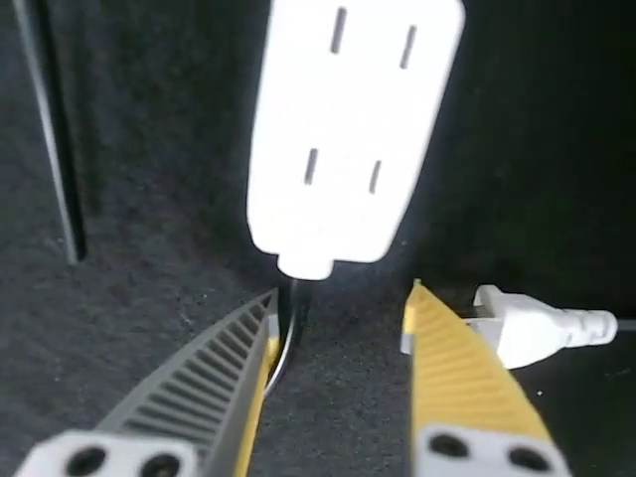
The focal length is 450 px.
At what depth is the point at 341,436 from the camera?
0.153 metres

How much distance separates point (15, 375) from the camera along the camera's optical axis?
130mm

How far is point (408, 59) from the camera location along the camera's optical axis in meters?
0.075

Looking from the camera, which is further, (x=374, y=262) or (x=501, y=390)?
(x=374, y=262)

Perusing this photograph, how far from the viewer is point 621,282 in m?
0.125

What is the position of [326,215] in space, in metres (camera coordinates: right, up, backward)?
(0.004, 0.003, -0.088)

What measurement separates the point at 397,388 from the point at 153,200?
0.305ft

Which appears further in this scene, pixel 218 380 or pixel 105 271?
pixel 105 271

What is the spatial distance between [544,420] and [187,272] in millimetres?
130

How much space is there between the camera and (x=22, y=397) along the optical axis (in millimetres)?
134

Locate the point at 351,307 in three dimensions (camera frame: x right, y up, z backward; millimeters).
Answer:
(12, -21, -124)

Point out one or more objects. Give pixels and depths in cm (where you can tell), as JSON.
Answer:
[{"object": "thin cord", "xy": [286, 333]}, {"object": "white plug", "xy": [542, 329], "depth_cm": 11.9}, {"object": "white outlet block", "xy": [353, 130], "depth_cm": 8.0}]

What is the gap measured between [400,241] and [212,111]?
5.5 centimetres

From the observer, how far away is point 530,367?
0.464 ft

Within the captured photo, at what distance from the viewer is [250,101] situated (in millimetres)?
94

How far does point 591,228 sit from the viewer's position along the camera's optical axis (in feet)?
0.378

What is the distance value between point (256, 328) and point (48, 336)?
60 millimetres

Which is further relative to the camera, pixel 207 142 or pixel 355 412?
pixel 355 412
